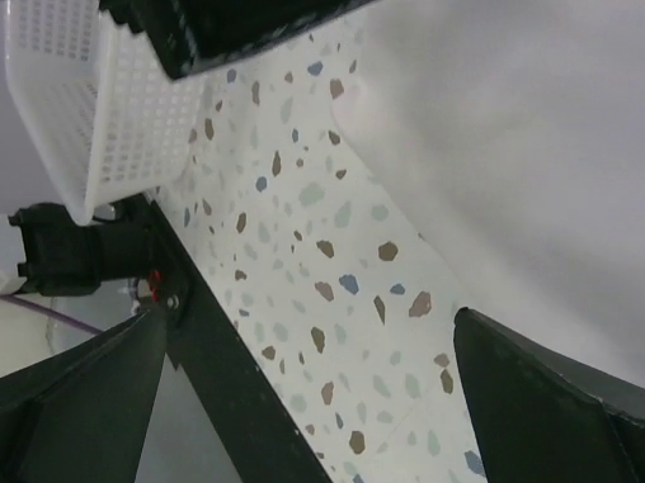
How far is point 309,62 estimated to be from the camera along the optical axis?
13.82 inches

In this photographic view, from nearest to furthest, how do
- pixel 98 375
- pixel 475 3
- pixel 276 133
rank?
1. pixel 98 375
2. pixel 475 3
3. pixel 276 133

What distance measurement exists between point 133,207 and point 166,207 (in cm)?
5.9

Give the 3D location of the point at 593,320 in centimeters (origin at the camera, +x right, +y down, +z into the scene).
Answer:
(12.2, 3.5, 22.4)

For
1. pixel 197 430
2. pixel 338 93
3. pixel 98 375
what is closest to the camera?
pixel 98 375

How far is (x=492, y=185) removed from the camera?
0.256m

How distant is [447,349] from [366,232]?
0.294 ft

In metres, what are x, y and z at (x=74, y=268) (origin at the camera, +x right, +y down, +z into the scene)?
(-0.239, 0.026, 0.474)

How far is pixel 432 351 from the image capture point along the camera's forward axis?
11.51 inches

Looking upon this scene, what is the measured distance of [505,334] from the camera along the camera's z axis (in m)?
0.116

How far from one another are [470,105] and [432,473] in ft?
0.705

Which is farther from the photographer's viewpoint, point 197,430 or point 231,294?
point 197,430

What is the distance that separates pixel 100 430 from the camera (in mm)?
101

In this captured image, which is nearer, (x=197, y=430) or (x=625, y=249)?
(x=625, y=249)

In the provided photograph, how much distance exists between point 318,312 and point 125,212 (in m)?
0.331

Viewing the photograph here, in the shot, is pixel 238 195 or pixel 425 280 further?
pixel 238 195

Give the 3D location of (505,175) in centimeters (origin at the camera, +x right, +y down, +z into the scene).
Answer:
(9.1, -3.3, 25.0)

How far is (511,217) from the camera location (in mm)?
249

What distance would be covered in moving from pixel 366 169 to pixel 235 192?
156 millimetres

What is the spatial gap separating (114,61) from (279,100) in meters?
0.124

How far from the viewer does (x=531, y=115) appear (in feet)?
0.780

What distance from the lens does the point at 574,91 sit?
22.2cm

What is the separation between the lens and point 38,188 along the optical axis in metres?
0.764
